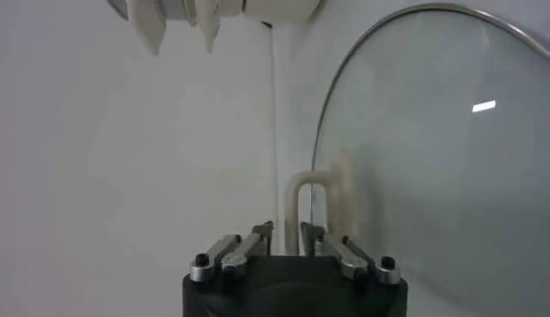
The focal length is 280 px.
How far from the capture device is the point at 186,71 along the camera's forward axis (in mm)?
586

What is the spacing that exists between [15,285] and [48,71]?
402 mm

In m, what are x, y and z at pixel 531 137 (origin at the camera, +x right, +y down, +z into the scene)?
(0.103, -0.009, 0.113)

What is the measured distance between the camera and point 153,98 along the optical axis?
57.1cm

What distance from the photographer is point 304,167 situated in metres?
0.403

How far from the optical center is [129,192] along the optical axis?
0.552 metres

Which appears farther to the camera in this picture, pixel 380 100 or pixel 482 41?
pixel 380 100

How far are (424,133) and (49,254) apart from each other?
65.2cm

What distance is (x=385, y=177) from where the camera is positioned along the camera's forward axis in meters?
0.210

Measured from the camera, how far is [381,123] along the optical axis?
21.3 cm

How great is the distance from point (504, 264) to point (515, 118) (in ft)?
0.212

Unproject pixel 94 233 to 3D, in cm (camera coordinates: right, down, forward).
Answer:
(-34.7, 14.0, 53.7)

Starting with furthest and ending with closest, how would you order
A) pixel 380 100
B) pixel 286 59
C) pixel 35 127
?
pixel 35 127 → pixel 286 59 → pixel 380 100

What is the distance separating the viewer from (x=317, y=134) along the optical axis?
341 millimetres

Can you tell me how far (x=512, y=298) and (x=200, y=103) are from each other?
560 mm

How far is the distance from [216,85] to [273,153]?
7.36 inches

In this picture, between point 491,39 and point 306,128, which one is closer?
point 491,39

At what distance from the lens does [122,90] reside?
1.846 feet

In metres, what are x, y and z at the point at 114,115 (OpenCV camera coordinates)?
(-0.321, -0.087, 0.557)

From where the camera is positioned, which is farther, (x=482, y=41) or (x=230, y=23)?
(x=230, y=23)

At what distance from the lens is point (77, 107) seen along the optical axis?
547mm

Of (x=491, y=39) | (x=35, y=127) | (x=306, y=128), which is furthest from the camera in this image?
(x=35, y=127)
